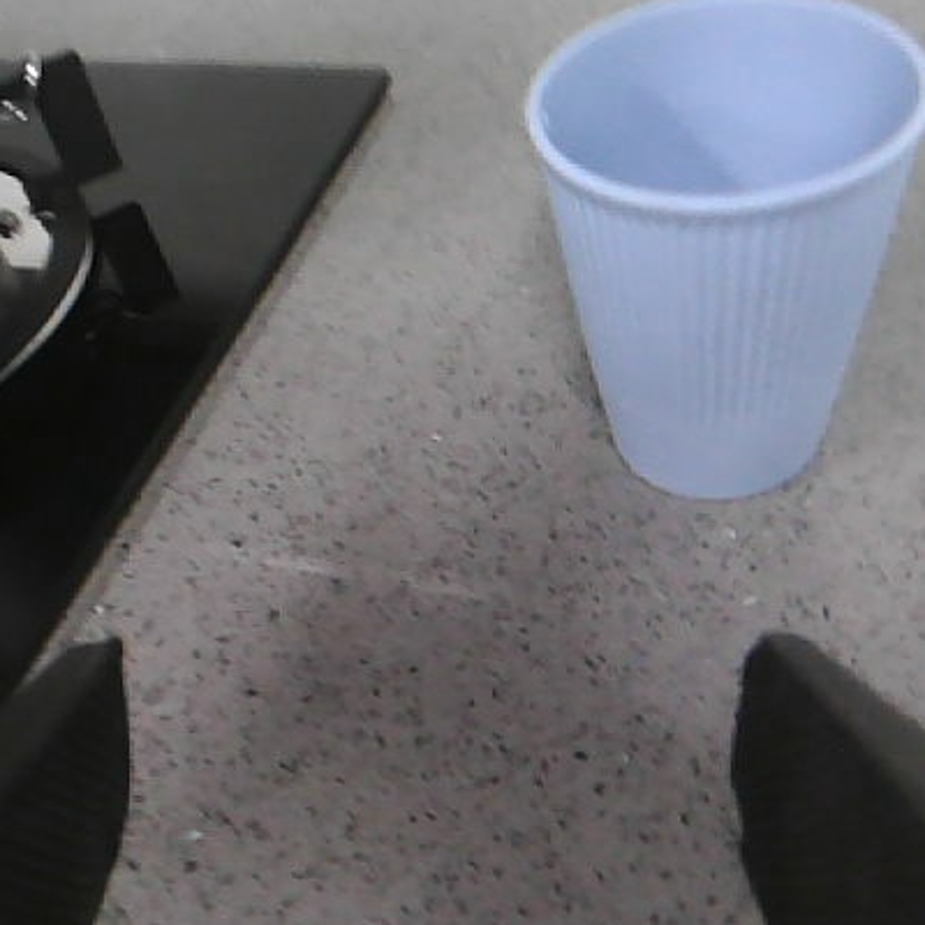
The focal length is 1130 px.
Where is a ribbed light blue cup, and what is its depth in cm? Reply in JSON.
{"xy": [731, 230], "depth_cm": 21.8}
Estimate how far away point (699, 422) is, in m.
0.270
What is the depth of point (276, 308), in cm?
38.6
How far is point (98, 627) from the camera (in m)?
0.302
